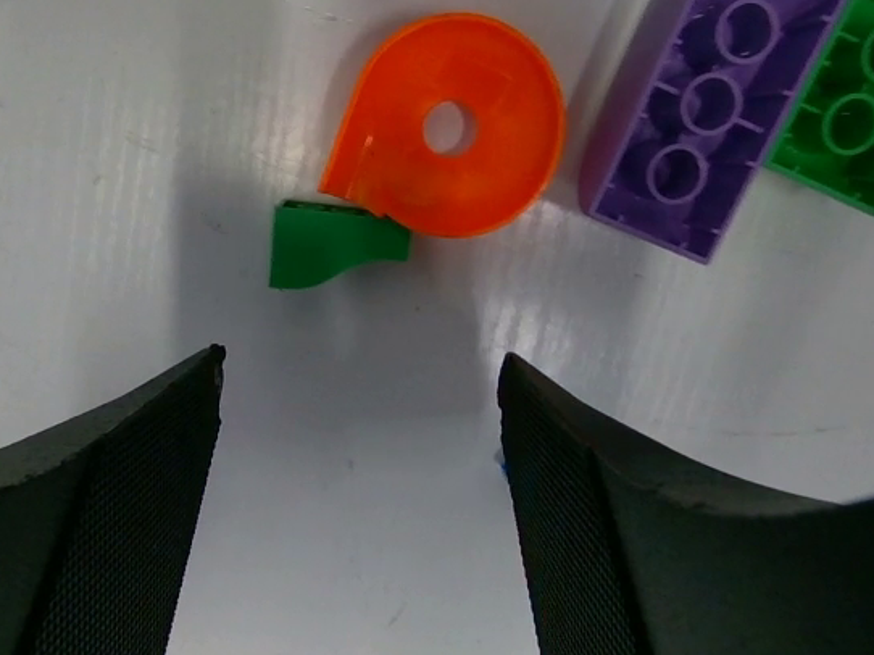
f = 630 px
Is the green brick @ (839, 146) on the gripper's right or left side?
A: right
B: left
A
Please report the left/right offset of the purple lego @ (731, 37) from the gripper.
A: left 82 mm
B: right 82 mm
B
